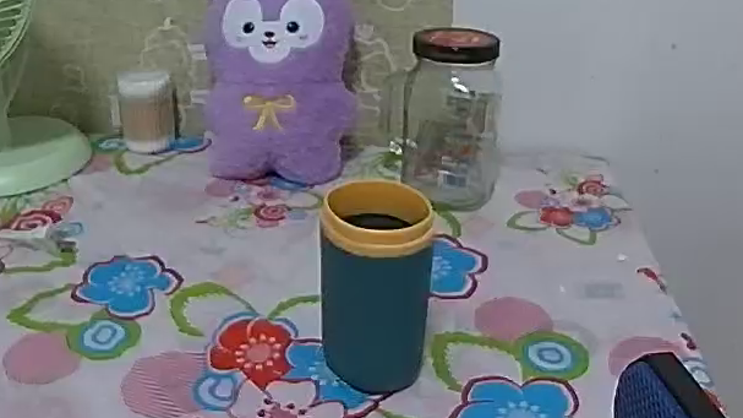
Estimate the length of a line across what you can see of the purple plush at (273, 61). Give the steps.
Real span ≈ 12.3 cm
Edge pixels: (210, 62), (344, 60)
Span in the image = √((344 - 210)² + (62 - 60)²) = 134 px
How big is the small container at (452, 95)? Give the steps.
Real span ≈ 14.9 cm
Edge pixels: (448, 207), (451, 28)
Span in the image = √((451 - 448)² + (207 - 28)²) = 179 px
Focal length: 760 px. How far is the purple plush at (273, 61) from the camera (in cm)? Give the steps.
Distance from the camera = focal length · real span / span in the image = 760 · 12.3 / 134 = 69.8 cm
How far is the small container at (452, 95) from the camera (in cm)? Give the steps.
Distance from the camera = focal length · real span / span in the image = 760 · 14.9 / 179 = 63.3 cm
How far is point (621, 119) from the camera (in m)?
0.730
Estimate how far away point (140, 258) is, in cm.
56.2
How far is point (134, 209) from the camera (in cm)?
64.2
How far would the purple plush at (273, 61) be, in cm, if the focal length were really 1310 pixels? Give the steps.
Distance from the camera = focal length · real span / span in the image = 1310 · 12.3 / 134 = 120.2 cm
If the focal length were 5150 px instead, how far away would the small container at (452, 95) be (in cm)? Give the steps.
Distance from the camera = focal length · real span / span in the image = 5150 · 14.9 / 179 = 428.7 cm
